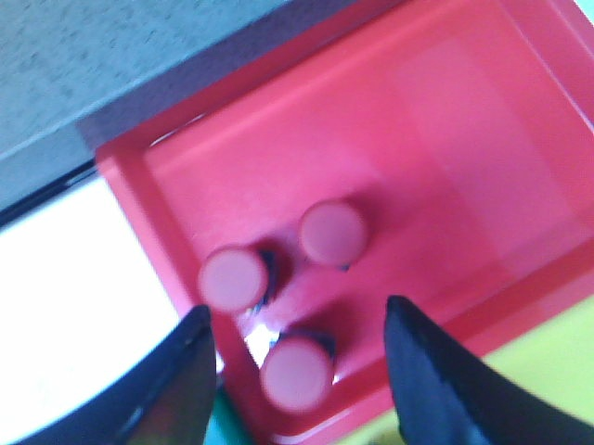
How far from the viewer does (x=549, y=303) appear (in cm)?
28.0

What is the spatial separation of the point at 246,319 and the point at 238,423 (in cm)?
7.5

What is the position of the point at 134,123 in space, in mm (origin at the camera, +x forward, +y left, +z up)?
(291, 106, 57)

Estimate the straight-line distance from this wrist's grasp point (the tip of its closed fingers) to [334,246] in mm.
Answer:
130

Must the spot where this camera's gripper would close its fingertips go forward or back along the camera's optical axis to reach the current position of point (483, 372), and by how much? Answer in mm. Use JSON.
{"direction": "back", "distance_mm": 38}

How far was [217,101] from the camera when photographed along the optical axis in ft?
1.079

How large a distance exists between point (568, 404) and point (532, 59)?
23.7cm

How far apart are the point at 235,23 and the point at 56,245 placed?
0.693 ft

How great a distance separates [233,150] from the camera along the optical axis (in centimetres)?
33.8

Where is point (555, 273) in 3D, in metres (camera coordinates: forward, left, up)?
(0.300, -0.167, -0.040)

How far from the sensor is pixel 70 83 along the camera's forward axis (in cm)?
25.2

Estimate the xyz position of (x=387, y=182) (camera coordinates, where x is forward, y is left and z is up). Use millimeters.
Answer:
(326, -62, 22)

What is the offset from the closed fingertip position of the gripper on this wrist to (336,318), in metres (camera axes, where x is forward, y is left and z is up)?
(0.196, -0.024, -0.041)

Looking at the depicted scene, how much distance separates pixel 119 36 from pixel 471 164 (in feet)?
0.789

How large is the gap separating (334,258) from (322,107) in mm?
138

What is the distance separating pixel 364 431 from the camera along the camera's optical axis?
295 millimetres

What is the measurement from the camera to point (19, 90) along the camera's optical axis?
9.96 inches

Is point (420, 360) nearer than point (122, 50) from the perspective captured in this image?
Yes

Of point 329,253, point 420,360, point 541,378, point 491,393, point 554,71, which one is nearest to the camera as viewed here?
point 491,393

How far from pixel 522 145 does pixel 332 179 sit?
135 mm

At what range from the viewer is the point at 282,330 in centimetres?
31.5

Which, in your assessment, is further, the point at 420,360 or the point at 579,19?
the point at 579,19

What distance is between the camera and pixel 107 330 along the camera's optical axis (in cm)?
32.6

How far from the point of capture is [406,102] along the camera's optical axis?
33.3 cm

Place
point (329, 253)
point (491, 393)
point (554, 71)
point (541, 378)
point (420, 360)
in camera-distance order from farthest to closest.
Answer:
point (554, 71), point (541, 378), point (329, 253), point (420, 360), point (491, 393)

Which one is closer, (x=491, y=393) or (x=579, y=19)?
(x=491, y=393)

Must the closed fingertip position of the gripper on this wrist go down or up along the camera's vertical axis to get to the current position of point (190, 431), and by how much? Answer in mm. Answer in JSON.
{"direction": "down", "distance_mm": 18}
